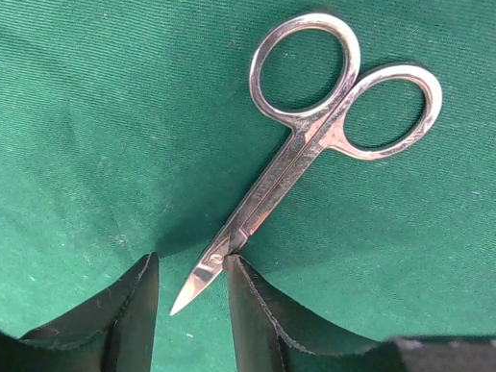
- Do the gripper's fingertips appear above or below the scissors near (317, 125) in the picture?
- Below
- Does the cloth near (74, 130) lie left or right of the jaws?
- Left
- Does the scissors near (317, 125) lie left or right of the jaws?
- Right
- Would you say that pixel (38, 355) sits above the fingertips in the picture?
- No
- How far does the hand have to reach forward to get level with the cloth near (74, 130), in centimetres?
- 1.8 cm
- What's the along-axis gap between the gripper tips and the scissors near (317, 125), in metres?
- 0.008 m
